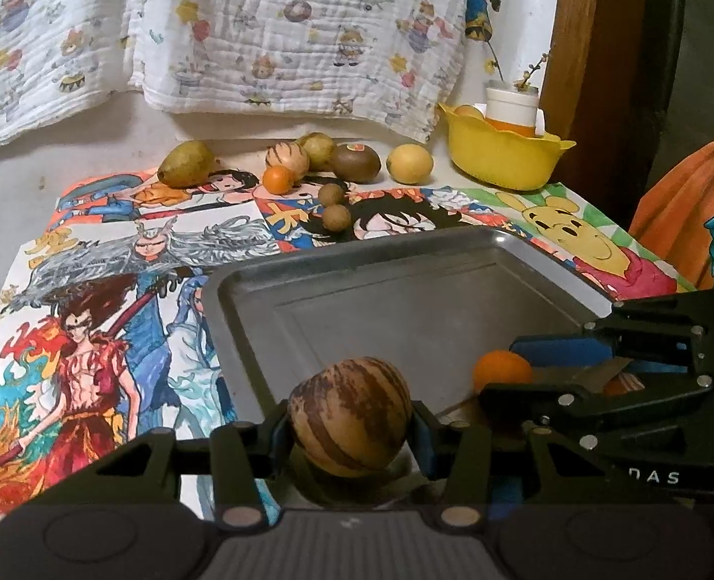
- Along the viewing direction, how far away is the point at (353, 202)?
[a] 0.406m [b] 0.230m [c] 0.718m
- a
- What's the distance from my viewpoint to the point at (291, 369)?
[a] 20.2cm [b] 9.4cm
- a
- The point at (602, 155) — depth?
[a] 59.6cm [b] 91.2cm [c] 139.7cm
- a
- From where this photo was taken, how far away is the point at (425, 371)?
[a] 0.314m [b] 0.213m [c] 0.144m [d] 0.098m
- b
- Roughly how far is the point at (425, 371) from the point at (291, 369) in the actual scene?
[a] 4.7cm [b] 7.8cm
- b
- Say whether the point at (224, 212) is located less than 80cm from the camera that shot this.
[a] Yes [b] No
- a
